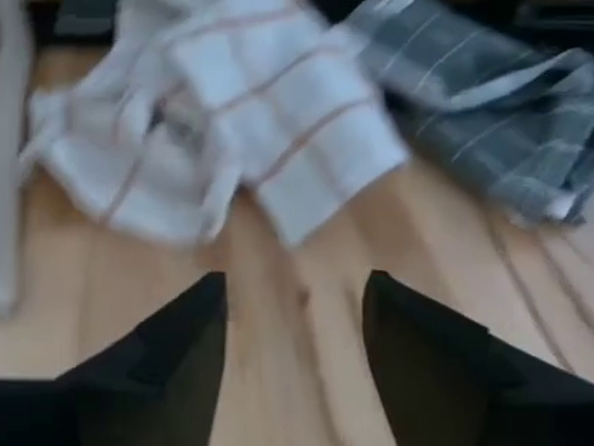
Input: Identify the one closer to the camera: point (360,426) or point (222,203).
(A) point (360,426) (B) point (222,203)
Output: (A)
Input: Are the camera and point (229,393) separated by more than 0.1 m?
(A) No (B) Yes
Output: (B)
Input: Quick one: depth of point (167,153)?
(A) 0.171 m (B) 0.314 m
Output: (B)
